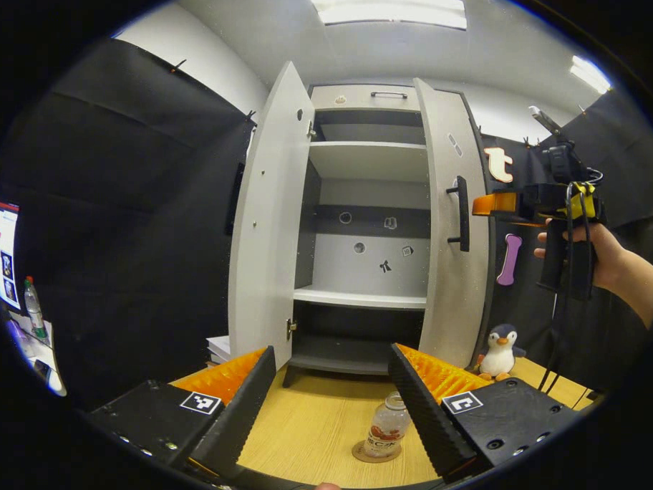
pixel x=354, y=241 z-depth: 0.78m
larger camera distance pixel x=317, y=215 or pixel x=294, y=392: pixel x=317, y=215
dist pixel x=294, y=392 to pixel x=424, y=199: 0.81m
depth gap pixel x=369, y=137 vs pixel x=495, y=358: 0.25m
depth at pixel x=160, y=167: 0.72m
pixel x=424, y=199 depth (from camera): 0.75m
